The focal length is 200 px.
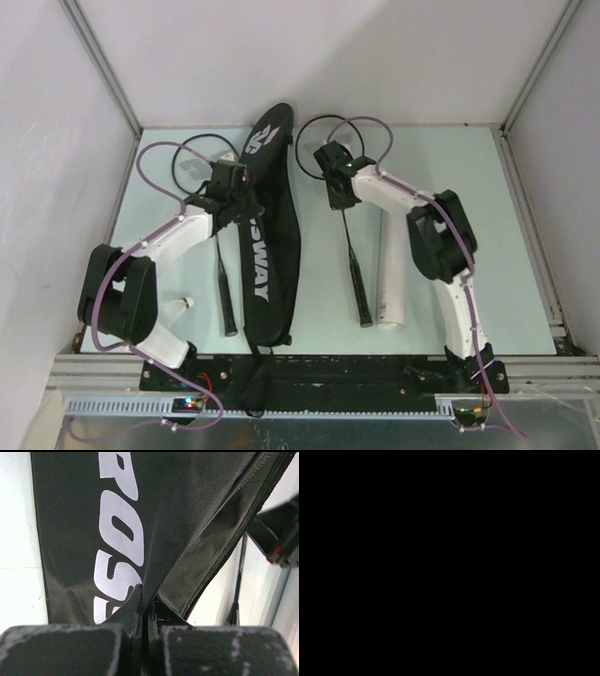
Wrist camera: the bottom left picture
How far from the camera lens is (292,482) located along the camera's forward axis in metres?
0.324

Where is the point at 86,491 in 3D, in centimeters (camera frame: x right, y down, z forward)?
(-5.8, -6.7, 18.5)

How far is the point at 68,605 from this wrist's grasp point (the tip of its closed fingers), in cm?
10.9

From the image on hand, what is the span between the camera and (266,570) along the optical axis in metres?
0.339

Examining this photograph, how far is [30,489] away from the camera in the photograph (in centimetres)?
18.0

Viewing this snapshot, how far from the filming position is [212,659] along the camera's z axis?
3.1 cm

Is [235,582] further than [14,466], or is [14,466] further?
[235,582]

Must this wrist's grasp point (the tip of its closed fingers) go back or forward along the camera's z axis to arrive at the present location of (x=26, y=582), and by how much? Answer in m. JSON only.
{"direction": "forward", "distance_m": 0.043}

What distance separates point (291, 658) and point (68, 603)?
0.697 ft

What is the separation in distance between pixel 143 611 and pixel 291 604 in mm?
356

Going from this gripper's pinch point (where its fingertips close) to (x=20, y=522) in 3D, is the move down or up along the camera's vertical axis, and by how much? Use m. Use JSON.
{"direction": "up", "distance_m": 0.056}

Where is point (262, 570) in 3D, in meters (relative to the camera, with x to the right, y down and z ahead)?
(0.190, 0.010, 0.334)

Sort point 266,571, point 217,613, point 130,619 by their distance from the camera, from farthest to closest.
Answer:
point 266,571
point 217,613
point 130,619

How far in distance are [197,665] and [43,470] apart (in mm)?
202

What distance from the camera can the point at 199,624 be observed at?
29.7 cm

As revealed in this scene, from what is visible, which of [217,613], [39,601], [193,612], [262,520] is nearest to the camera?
[39,601]

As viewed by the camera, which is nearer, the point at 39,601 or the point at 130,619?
the point at 130,619

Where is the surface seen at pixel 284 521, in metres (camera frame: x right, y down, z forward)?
(0.149, -0.047, 0.219)

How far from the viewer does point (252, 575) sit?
0.326m

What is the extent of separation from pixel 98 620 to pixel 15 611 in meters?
0.080

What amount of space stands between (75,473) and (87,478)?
1.1 centimetres

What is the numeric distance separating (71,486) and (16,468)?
0.047 m

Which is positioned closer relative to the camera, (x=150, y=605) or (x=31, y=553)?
(x=150, y=605)

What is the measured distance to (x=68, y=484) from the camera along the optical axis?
181 millimetres

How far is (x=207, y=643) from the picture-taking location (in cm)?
3.2

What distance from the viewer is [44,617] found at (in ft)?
0.674

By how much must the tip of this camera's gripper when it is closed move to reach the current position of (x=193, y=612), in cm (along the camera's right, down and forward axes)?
(6.5, 5.3, 13.8)
